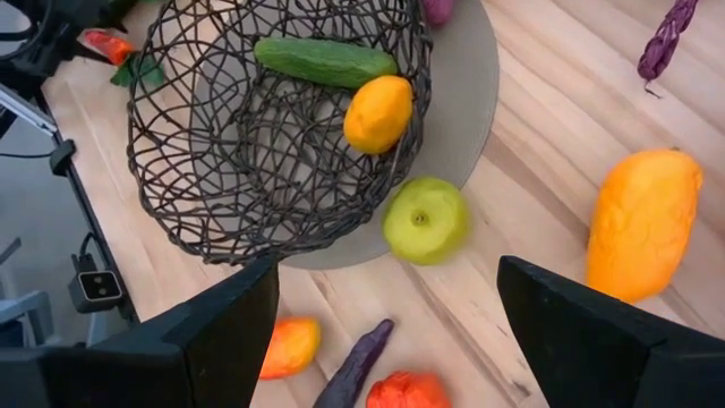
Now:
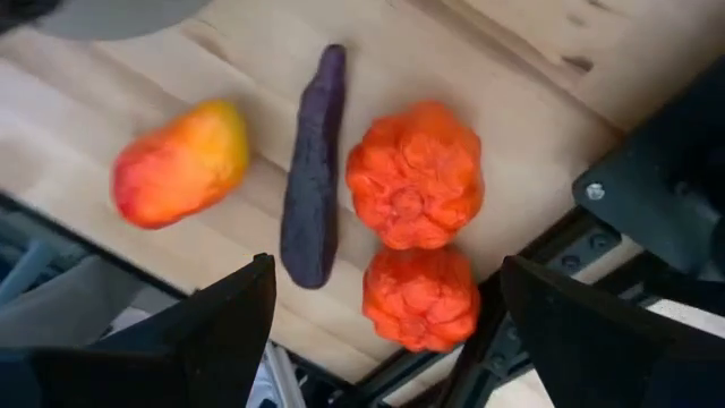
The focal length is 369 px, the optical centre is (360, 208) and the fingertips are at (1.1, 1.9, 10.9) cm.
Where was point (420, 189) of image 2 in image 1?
out of view
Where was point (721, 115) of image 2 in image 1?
out of view
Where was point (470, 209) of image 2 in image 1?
out of view
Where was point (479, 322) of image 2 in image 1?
out of view
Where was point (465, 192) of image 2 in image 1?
out of view
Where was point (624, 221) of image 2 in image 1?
out of view
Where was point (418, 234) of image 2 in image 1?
out of view
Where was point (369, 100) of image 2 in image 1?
[397, 356]
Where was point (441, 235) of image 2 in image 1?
out of view
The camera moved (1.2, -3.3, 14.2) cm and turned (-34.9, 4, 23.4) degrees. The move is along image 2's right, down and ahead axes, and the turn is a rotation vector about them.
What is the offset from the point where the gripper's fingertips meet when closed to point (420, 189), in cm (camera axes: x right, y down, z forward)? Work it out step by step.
In image 1: out of view, so can't triangulate
Estimated depth ≈ 17.8 cm
Right of the camera = (x − centre x) × depth / focal length = (420 − 360) × 17.8 / 369 = 2.9 cm
Down from the camera = (y − centre y) × depth / focal length = (189 − 208) × 17.8 / 369 = -0.9 cm
From the fingertips = (right, down, depth) − fingertips = (2.9, -0.9, 17.8) − (1.1, 1.9, 10.9) = (1.8, -2.8, 6.9) cm
Is that point where the fingertips would close? no
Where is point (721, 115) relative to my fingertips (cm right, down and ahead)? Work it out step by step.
In image 1: out of view, so can't triangulate
Estimated depth ≈ 15.6 cm
Right of the camera ≈ 15.5 cm
Down from the camera ≈ -4.0 cm
From the fingertips = (right, down, depth) − fingertips = (15.5, -4.0, 15.6) − (1.1, 1.9, 10.9) = (14.4, -5.9, 4.7) cm
Is that point where the fingertips would close? no
